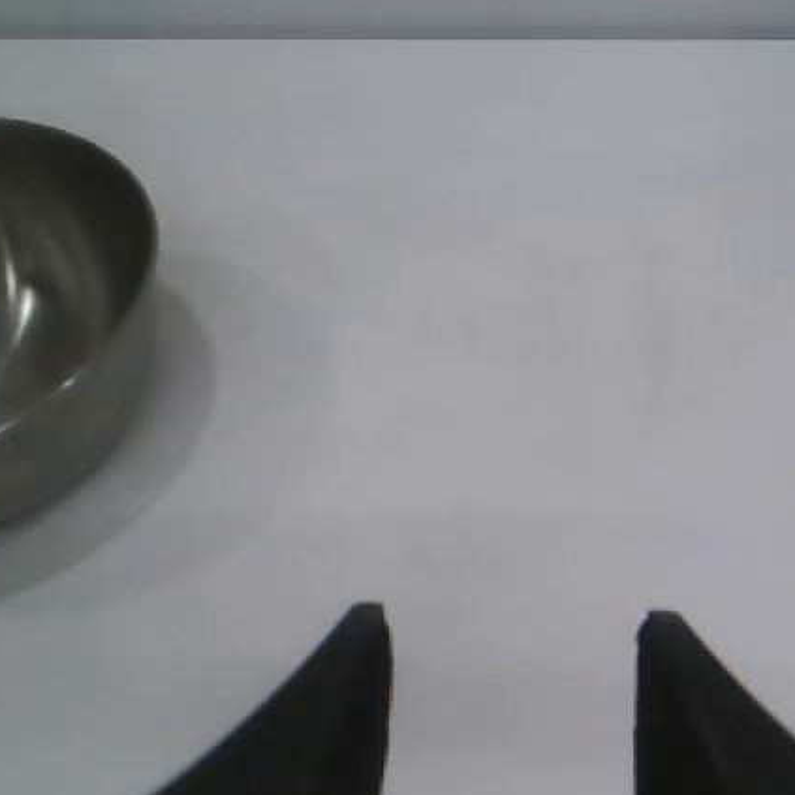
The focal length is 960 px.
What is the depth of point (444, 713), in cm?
22.2
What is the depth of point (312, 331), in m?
0.303
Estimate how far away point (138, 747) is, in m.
0.218
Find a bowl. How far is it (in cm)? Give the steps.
Location: (34, 224)
Edges: (36, 124), (36, 506)
Size in pixels = 506 - 124 = 382 px
Actual size ≈ 10.4 cm
Distance from the camera = focal length × actual size / size in pixels = 960 × 10.4 / 382 = 26.1 cm
